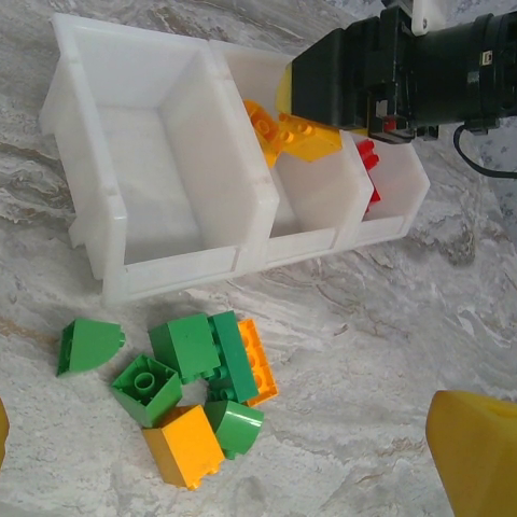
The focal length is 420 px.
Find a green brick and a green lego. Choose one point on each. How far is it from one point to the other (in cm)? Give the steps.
Green brick: at (89, 344), depth ≈ 25.0 cm
Green lego: at (147, 388), depth ≈ 26.6 cm
Gap across the image ≈ 4.4 cm
Depth gap = 26.6 − 25.0 = 1.6 cm
Straight-line distance = √(gap across the image² + depth gap²) = √(4.4² + 1.6²) = 4.7 cm
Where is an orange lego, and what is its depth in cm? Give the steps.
Location: (254, 341)
Edge pixels: (256, 328), (262, 402)
Size in pixels = √((262 − 256)² + (402 − 328)²) = 74 px
Physical size ≈ 5.7 cm
Distance = focal length × physical size ÷ size in pixels = 420 × 5.7 ÷ 74 = 32.4 cm
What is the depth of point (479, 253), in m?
0.624
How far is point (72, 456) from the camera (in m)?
0.253
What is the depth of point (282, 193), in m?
0.433
